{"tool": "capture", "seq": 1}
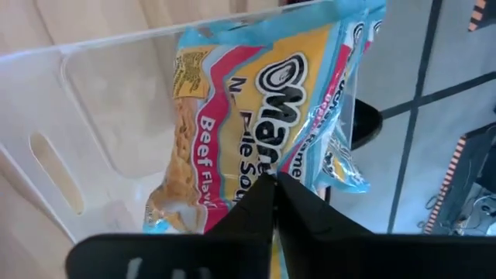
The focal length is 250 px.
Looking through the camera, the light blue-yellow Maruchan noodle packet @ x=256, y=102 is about 4.3 inches away.
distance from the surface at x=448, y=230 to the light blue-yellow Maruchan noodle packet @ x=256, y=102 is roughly 125.8 inches
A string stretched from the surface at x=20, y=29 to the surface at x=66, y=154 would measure 3.6 inches.
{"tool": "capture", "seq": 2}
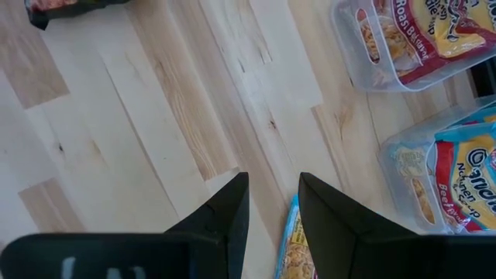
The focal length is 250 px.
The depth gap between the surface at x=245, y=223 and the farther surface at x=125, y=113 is 7.2 inches.
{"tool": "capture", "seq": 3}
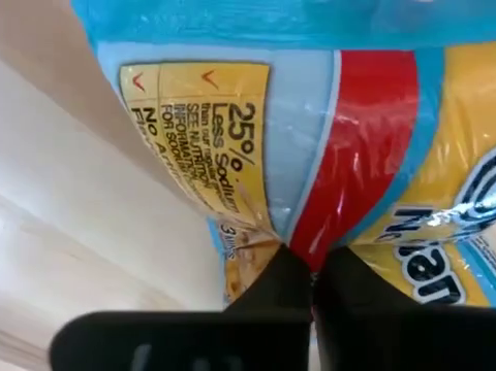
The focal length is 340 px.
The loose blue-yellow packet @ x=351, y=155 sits 2.7 inches from the camera.
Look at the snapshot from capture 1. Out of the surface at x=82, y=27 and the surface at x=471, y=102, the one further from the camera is the surface at x=471, y=102.
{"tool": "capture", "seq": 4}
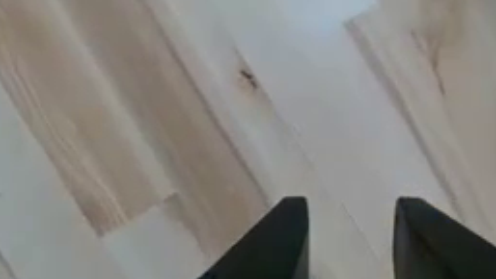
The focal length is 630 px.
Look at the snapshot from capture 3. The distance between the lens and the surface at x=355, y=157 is 2.7 inches.
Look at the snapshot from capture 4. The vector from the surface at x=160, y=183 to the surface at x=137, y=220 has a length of 0.8 inches.
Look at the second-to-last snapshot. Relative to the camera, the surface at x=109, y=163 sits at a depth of 4.9 inches.
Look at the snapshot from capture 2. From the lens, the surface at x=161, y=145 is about 11.0 inches away.
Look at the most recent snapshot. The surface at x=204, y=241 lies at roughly 12.1 inches from the camera.
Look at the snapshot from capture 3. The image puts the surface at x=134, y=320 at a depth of 1.4 inches.
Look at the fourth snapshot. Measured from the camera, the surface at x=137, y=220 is 12.1 inches away.
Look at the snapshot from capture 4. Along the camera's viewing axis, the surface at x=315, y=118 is 11.9 inches out.
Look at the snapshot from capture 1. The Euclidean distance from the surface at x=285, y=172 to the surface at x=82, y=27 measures 6.6 inches.
